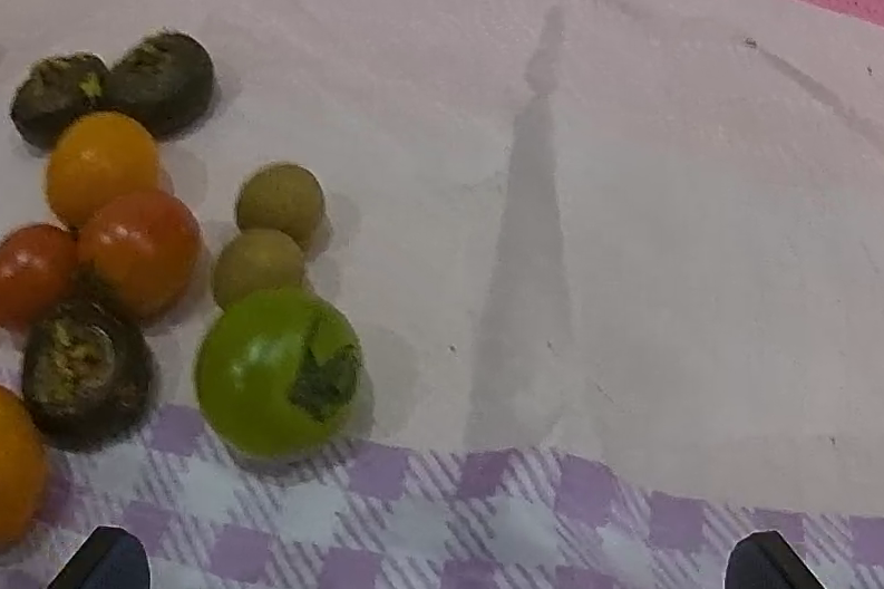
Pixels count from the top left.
For the dark brown round fruit seen at (87, 360) to be deleted by the crop, which half of the frame should be trimmed off, left or right? Answer: left
An instruction says 'move ___ from the green tomato seen at (279, 366) to reach the dark brown round fruit seen at (87, 360)' in the camera's view. Which word would make it wrong, left or right? Answer: right
